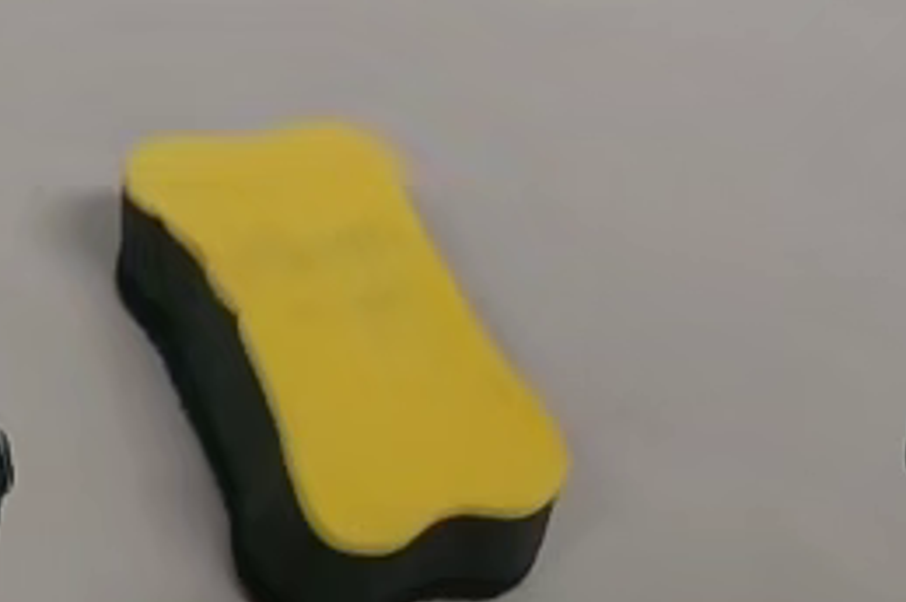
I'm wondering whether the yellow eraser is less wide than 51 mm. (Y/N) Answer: Y
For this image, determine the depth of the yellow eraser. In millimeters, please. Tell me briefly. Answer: Somewhere near 150 mm.
